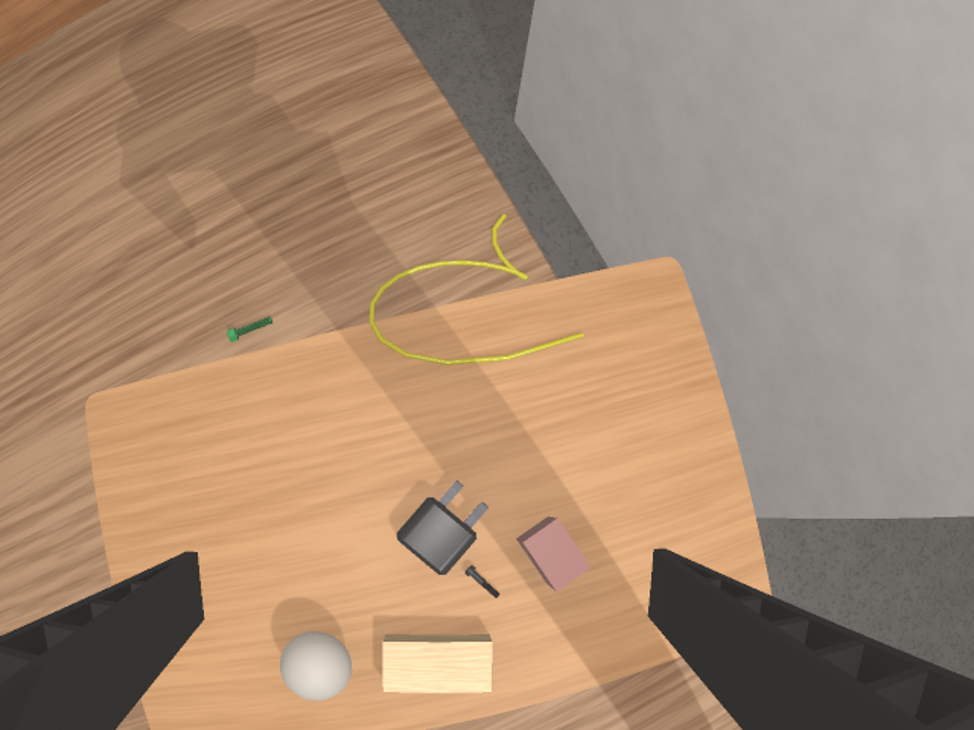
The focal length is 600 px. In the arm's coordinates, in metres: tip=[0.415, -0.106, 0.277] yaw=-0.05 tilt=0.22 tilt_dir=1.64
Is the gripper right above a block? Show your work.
Block: pixel (553, 552)
Going straight down, the gripper lands at: (436, 531)
Offset right in the image ≈ 0.074 m
Offset up in the image ≈ -0.014 m
Image right, in the arm's axes = (cos(yaw), sin(yaw)) = (cos(-0.05), sin(-0.05)) = (0.999, -0.050)
Image up, in the arm's axes = (-sin(yaw), cos(yaw)) = (0.050, 0.999)
Move = offset right × image right + offset up × image up = 0.074 × (0.999, -0.050) + (-0.014) × (0.050, 0.999) = (0.073, -0.018) m
Goal = tip + move = (0.415, -0.106) + (0.073, -0.018) = (0.488, -0.124) m
Distance to move = √(0.073² + (-0.018)²) = 0.075 m
Lined up (within 0.02 m)? 0.075 ≥ 0.02, so no
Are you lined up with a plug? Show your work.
Plug: pixel (440, 531)
Going straight down, the gripper lands at: (436, 531)
Offset right in the image ≈ 0.003 m
Offset up in the image ≈ 0.000 m
Image right, in the arm's axes = (cos(yaw), sin(yaw)) = (cos(-0.05), sin(-0.05)) = (0.999, -0.050)
Image up, in the arm's axes = (-sin(yaw), cos(yaw)) = (0.050, 0.999)
Move = offset right × image right + offset up × image up = 0.003 × (0.999, -0.050) + 0.000 × (0.050, 0.999) = (0.003, 0.000) m
Goal = tip + move = (0.415, -0.106) + (0.003, 0.000) = (0.418, -0.106) m
Distance to move = √(0.003² + 0.000²) = 0.003 m
Lined up (within 0.02 m)? 0.003 < 0.02, so yes
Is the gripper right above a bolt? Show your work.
Bolt: pixel (481, 581)
Going straight down, the gripper lands at: (436, 531)
Offset right in the image ≈ 0.030 m
Offset up in the image ≈ -0.036 m
Image right, in the arm's axes = (cos(yaw), sin(yaw)) = (cos(-0.05), sin(-0.05)) = (0.999, -0.050)
Image up, in the arm's axes = (-sin(yaw), cos(yaw)) = (0.050, 0.999)
Move = offset right × image right + offset up × image up = 0.030 × (0.999, -0.050) + (-0.036) × (0.050, 0.999) = (0.028, -0.037) m
Goal = tip + move = (0.415, -0.106) + (0.028, -0.037) = (0.443, -0.143) m
Distance to move = √(0.028² + (-0.037)²) = 0.046 m
Lined up (within 0.02 m)? 0.046 ≥ 0.02, so no
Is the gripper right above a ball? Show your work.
Ball: pixel (315, 665)
Going straight down, the gripper lands at: (436, 531)
Offset right in the image ≈ -0.075 m
Offset up in the image ≈ -0.085 m
Image right, in the arm's axes = (cos(yaw), sin(yaw)) = (cos(-0.05), sin(-0.05)) = (0.999, -0.050)
Image up, in the arm's axes = (-sin(yaw), cos(yaw)) = (0.050, 0.999)
Move = offset right × image right + offset up × image up = -0.075 × (0.999, -0.050) + (-0.085) × (0.050, 0.999) = (-0.079, -0.081) m
Goal = tip + move = (0.415, -0.106) + (-0.079, -0.081) = (0.336, -0.187) m
Distance to move = √((-0.079)² + (-0.081)²) = 0.113 m
Lined up (within 0.02 m)? 0.113 ≥ 0.02, so no
